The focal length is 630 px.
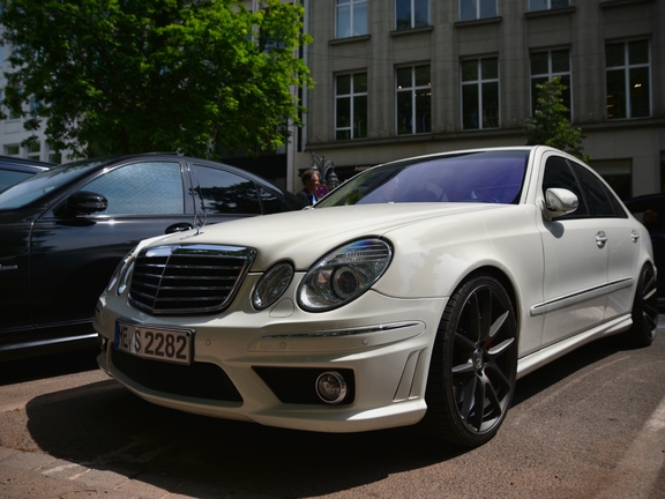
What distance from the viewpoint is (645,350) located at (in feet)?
16.8

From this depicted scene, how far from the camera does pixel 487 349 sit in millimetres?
2966

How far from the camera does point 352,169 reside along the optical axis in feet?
79.2

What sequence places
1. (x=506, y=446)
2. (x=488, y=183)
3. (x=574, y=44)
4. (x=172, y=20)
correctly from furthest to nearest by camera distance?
(x=574, y=44) → (x=172, y=20) → (x=488, y=183) → (x=506, y=446)

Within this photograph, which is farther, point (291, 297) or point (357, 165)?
point (357, 165)

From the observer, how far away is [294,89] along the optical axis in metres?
26.1

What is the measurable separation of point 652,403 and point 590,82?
20205mm

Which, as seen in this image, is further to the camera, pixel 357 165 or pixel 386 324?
pixel 357 165

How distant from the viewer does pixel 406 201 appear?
3715 mm

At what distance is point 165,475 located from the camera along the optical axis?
254cm

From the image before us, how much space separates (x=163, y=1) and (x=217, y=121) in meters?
3.39

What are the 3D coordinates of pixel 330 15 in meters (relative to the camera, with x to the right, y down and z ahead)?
(-0.07, -9.35, 25.27)

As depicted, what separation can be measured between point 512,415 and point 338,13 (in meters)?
24.3

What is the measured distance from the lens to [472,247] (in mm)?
2872

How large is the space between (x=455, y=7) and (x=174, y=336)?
23.1 meters

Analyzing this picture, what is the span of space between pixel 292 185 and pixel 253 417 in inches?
925

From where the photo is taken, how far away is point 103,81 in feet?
53.6

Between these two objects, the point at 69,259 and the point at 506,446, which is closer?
the point at 506,446

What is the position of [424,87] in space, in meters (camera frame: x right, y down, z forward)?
(3.43, -6.07, 23.70)

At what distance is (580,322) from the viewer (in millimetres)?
3869

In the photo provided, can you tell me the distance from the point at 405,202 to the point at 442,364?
51.8 inches

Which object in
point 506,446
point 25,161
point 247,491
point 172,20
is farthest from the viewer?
point 172,20

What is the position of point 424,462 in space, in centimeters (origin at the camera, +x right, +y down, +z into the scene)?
(38, 89, 265)
